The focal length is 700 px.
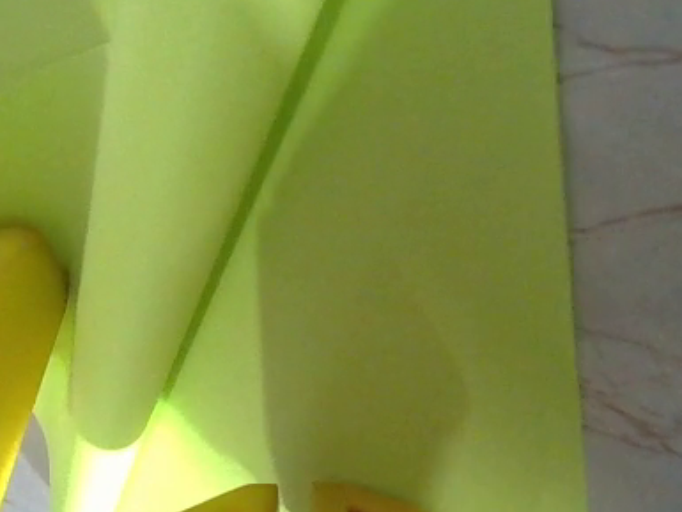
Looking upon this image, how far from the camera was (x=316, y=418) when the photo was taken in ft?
0.275

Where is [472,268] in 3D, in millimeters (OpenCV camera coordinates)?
(12, 1, 66)

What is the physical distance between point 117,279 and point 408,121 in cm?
4.4

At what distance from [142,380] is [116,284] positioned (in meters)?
0.016

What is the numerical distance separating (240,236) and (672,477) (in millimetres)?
49

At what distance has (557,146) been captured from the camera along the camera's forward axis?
5.8 centimetres

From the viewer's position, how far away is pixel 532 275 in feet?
0.207

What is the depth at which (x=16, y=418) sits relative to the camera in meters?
0.091

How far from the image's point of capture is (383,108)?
64mm

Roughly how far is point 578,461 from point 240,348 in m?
0.040

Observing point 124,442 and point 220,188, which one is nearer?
point 220,188

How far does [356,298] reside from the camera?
0.241 feet

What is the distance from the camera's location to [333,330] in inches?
3.03

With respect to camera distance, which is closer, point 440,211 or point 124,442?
point 440,211

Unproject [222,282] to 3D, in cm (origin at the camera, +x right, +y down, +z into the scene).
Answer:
(-1.4, 0.3, 8.4)

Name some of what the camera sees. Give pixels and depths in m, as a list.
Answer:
- paper plane (433, 186): 0.064 m

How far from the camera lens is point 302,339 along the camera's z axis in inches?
3.14
